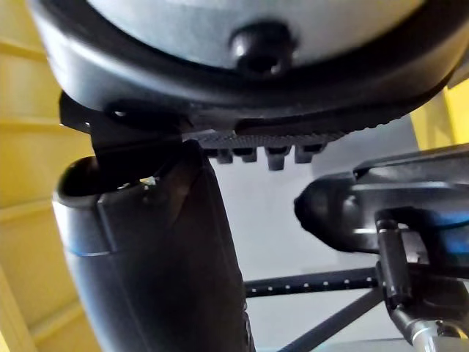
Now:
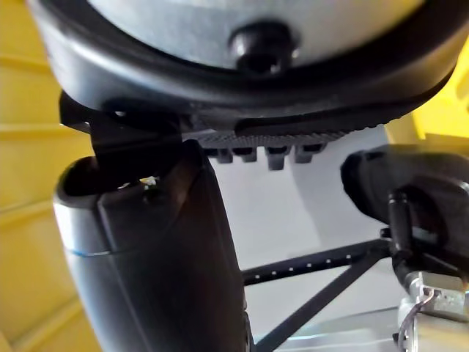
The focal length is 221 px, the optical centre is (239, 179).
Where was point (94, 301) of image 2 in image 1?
on the gripper
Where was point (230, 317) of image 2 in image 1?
on the gripper
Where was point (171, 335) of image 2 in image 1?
on the gripper
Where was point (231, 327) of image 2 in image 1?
on the gripper
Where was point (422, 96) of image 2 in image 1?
on the gripper
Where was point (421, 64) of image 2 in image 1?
on the gripper
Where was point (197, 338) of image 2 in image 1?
on the gripper
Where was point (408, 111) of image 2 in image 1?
on the gripper
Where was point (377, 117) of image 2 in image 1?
on the gripper
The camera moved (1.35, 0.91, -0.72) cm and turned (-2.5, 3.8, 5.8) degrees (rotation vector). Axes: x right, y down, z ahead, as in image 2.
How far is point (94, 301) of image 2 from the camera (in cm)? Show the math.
Same point in image 1: it moves with the camera, so can't triangulate
Estimated depth ≈ 6.0 cm
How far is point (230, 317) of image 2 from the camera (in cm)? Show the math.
Same point in image 1: it moves with the camera, so can't triangulate
Estimated depth ≈ 7.9 cm
